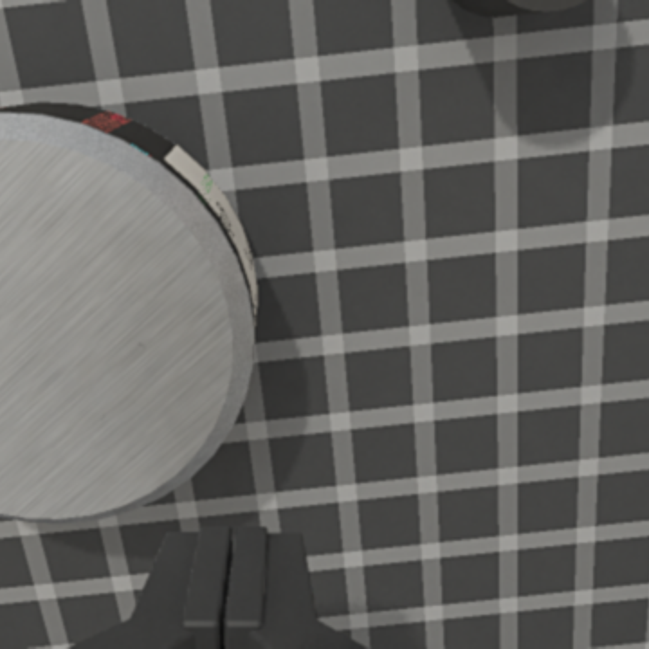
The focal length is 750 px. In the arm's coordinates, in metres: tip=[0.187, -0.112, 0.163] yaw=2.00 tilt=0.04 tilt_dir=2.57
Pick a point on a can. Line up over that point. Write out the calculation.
Can: at (36, 310)
Where the gripper would land: (248, 403)
Offset right in the picture: about -0.037 m
Offset up in the picture: about 0.038 m
Picture right, in the arm's axes = (cos(yaw), sin(yaw)) = (cos(2.00), sin(2.00)) = (-0.416, 0.909)
Picture up, in the arm's axes = (-sin(yaw), cos(yaw)) = (-0.909, -0.416)
Move = offset right * picture right + offset up * picture up = -0.037 * (-0.416, 0.909) + 0.038 * (-0.909, -0.416) = (-0.019, -0.049) m
New position = tip + move = (0.187, -0.112) + (-0.019, -0.049) = (0.168, -0.161) m
Distance to move = sqrt((-0.019)^2 + (-0.049)^2) = 0.053 m
Already lined up (within 0.02 m)? 0.053 >= 0.02, so no
